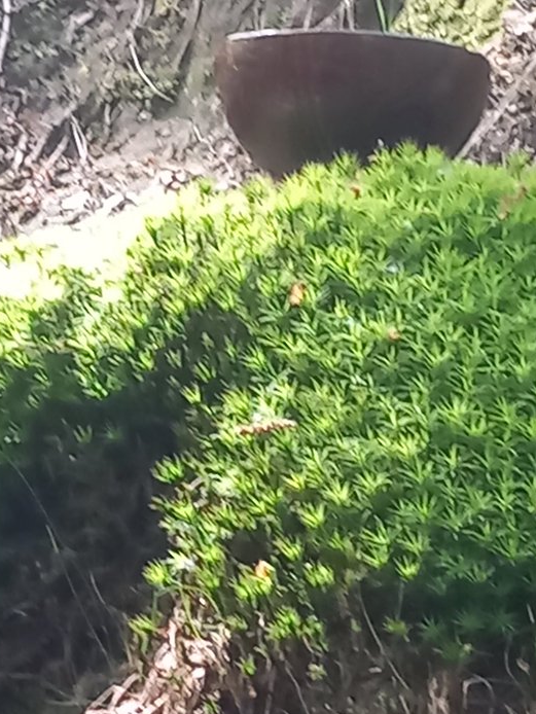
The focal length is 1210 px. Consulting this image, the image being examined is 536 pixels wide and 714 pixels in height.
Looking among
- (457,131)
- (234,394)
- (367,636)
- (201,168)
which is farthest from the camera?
(201,168)

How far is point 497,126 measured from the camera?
2.33m

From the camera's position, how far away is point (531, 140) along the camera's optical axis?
230cm

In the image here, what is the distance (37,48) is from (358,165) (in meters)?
1.70

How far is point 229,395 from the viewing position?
4.86ft

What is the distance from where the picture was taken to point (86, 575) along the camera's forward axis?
157cm

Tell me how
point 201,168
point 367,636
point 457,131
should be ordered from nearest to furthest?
point 367,636 → point 457,131 → point 201,168

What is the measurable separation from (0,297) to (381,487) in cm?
74

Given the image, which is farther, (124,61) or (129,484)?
(124,61)

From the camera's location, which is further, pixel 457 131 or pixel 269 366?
pixel 457 131

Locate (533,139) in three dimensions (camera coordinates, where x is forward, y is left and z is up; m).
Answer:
(2.30, -0.49, 0.40)

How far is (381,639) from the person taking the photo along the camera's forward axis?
3.91 ft

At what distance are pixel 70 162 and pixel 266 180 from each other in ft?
3.91

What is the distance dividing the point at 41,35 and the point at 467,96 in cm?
174

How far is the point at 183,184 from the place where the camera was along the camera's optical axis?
2694 mm

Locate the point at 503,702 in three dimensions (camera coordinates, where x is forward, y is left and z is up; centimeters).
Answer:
(115, -22, -33)

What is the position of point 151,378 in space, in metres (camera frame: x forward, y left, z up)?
(1.58, 0.15, -0.03)

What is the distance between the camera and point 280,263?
1.61 meters

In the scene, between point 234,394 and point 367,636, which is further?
point 234,394

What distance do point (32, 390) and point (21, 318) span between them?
0.13 metres

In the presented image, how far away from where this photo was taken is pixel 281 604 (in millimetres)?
1253

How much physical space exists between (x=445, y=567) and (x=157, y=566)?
353 mm

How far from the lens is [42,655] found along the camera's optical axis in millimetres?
1593
